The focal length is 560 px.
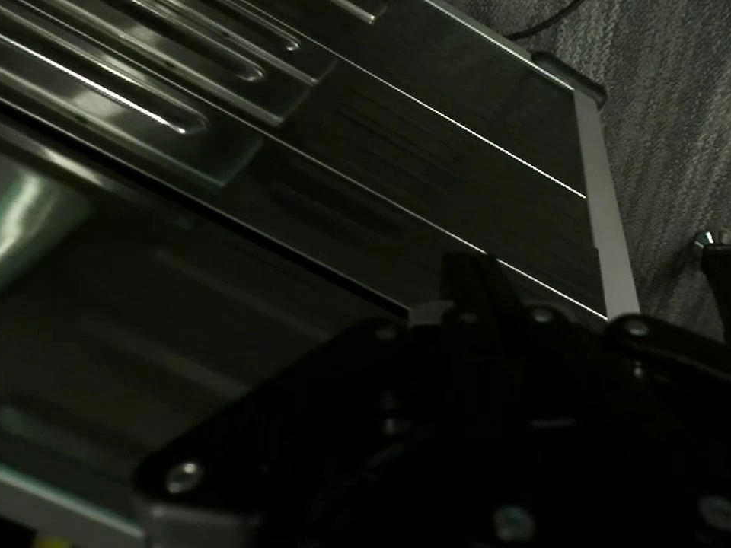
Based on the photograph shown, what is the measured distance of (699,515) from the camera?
6.6cm

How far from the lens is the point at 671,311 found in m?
1.30

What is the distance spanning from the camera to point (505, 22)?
1000 millimetres

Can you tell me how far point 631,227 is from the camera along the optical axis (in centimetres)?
119.2

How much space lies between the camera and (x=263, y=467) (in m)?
0.09
